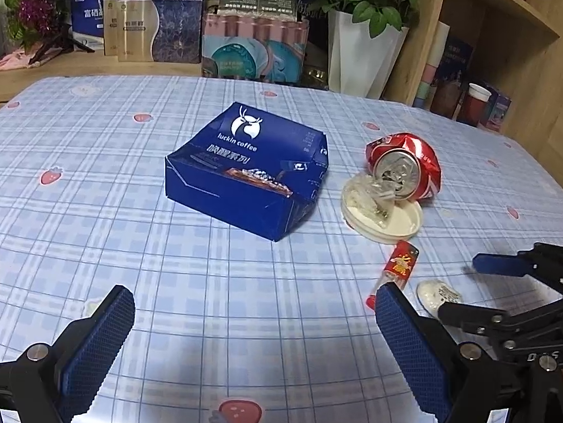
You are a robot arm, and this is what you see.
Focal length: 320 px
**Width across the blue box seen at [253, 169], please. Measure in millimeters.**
145mm

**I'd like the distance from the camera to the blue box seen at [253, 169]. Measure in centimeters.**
31.5cm

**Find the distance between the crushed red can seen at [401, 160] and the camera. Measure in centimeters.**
29.2cm

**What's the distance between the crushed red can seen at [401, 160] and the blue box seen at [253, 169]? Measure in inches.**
6.0in

